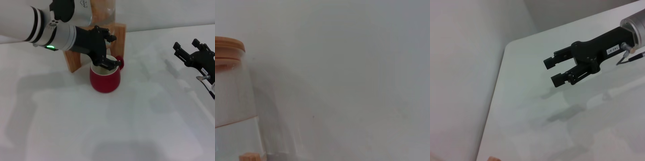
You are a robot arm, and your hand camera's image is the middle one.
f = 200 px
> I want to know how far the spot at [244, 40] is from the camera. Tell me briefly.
Maybe 0.461 meters.
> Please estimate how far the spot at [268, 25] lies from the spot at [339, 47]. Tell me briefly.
Just about 0.166 meters.
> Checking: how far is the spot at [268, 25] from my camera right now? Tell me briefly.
About 0.445 meters.
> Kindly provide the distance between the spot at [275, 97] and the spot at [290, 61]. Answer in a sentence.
The distance is about 0.085 meters.
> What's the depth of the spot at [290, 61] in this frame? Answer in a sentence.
It's about 0.432 meters away.
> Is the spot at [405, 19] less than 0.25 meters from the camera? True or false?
false
